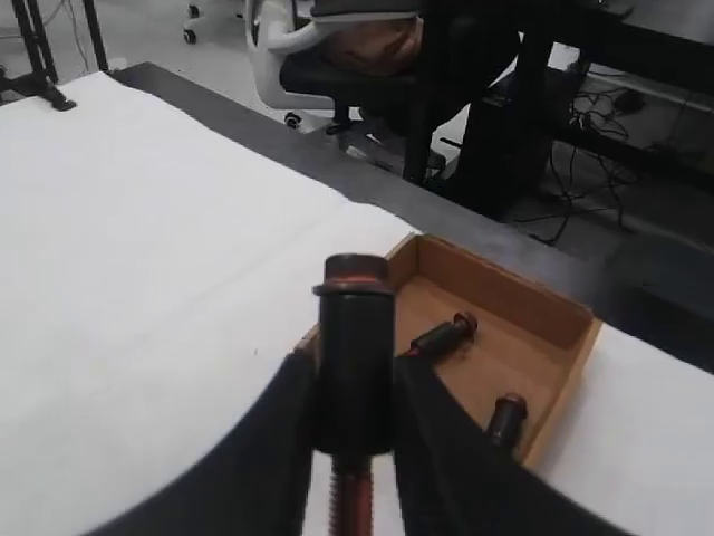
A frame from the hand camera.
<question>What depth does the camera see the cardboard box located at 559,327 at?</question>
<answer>about 16.0 in</answer>
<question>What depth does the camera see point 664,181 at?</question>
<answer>about 76.0 in</answer>
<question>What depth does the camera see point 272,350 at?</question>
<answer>about 15.7 in</answer>
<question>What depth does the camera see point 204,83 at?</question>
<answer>about 91.4 in</answer>
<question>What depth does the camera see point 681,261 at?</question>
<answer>about 38.6 in</answer>
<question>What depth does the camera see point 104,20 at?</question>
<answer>about 110.0 in</answer>
